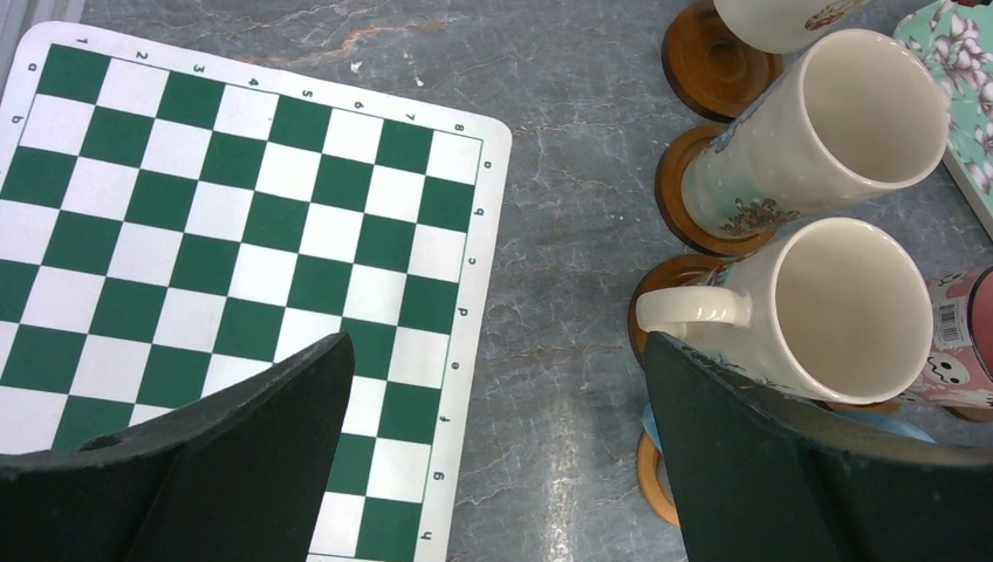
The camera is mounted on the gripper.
Input: Were the photo reflected across its vertical midline, where would the cup end up, right or left?
Output: left
Input: Which border of the frame, left or right, lies nearest the brown wooden coaster at (650, 488)?
Output: right
